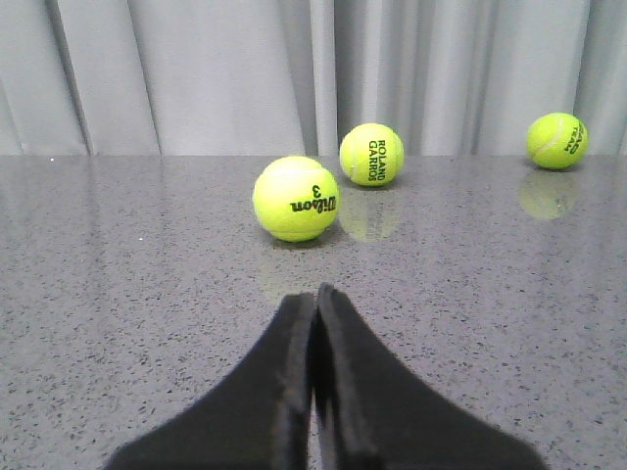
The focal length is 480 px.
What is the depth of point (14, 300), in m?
0.314
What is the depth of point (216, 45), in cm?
60.1
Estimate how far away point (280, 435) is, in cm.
6.2
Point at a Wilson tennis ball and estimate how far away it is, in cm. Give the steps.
Location: (295, 193)
Edges: (265, 168), (325, 228)
Apparent span = √((325 - 265)² + (228 - 168)²) = 85 px
True span ≈ 6.6 cm
Distance = focal length × true span / apparent span = 480 × 6.6 / 85 = 37.3 cm
